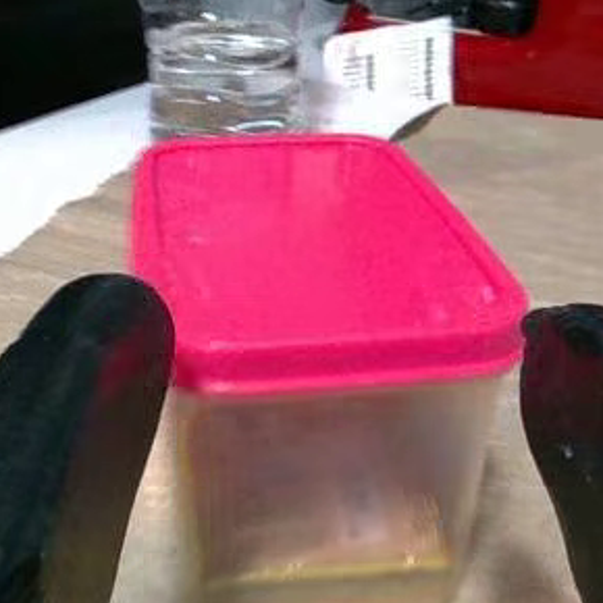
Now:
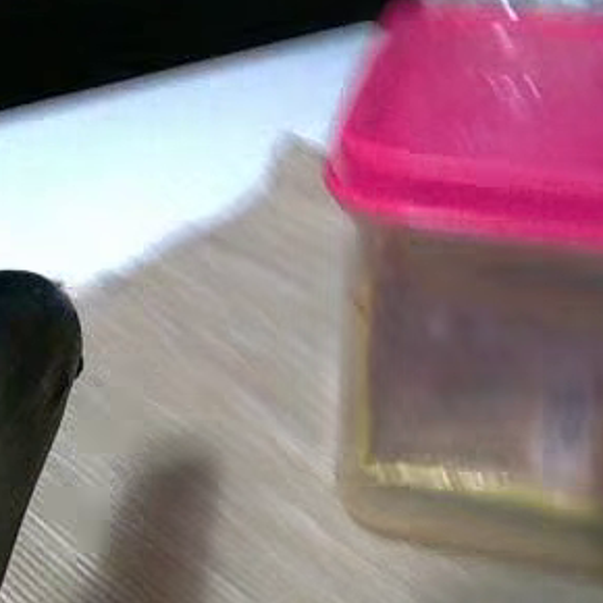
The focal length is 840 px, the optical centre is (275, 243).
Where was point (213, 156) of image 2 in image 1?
[13, 199]
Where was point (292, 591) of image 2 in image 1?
hidden
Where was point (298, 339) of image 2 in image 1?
hidden
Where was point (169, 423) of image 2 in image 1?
hidden
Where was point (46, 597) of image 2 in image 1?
out of view
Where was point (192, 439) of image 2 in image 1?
hidden
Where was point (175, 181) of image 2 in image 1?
out of view
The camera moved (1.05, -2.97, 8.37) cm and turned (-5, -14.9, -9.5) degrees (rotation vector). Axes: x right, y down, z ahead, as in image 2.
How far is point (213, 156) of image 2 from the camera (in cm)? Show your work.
Same point in image 1: (13, 199)
Lens distortion: small
With the camera's turn undone = (13, 199) rotated by (5, 14.9, 9.5) degrees = (254, 105)
Parallax in y = 105 - 156 = -51 px
Pixels from centre = 105 - 243 = -138 px
Depth = (focal length * move down - pixels from centre * move ahead) / parallax = (840 * (-2.97) - (-138) * 8.37) / (-51) = (-2494.8 - (-1155.06)) / (-51) = -1339.74 / (-51) = 26.3 cm
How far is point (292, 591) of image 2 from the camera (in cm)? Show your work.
Same point in image 1: hidden, so can't triangulate
Estimated depth ≈ 12.4 cm
